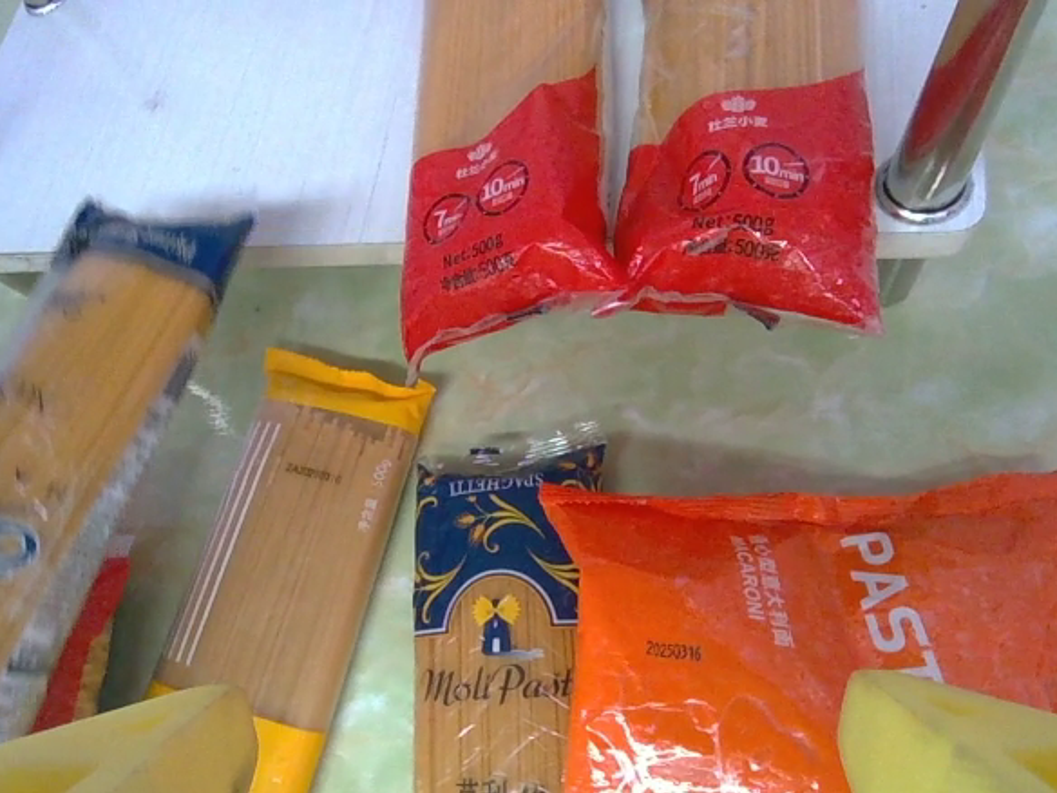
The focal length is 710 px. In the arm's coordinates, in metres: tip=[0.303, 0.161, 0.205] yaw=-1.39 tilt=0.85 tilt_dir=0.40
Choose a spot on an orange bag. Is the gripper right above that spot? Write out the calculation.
Orange bag: at (800, 670)
Spot straight below the gripper: (651, 715)
Gap right in the image ≈ 0.043 m
Gap up in the image ≈ 0.011 m
Image right, in the arm's axes = (cos(yaw), sin(yaw)) = (cos(-1.39), sin(-1.39)) = (0.180, -0.984)
Image up, in the arm's axes = (-sin(yaw), cos(yaw)) = (0.984, 0.180)
Move = gap right · image right + gap up · image up = 0.043 · (0.180, -0.984) + 0.011 · (0.984, 0.180) = (0.019, -0.040) m
Goal = tip + move = (0.303, 0.161) + (0.019, -0.040) = (0.322, 0.121) m
Distance to move = √(0.019² + (-0.040)²) = 0.044 m
Lined up (within 0.02 m)? 0.044 ≥ 0.02, so no
